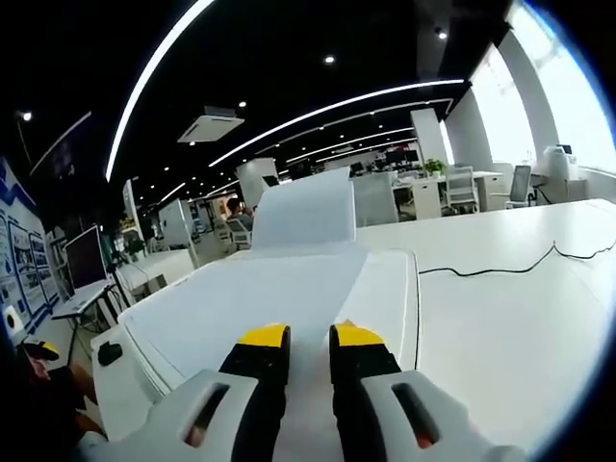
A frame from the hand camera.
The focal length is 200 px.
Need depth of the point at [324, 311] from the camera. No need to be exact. 0.17 meters
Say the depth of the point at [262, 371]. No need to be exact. 0.06 meters
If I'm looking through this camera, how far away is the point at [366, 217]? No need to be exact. 1.12 meters
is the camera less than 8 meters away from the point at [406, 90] yes
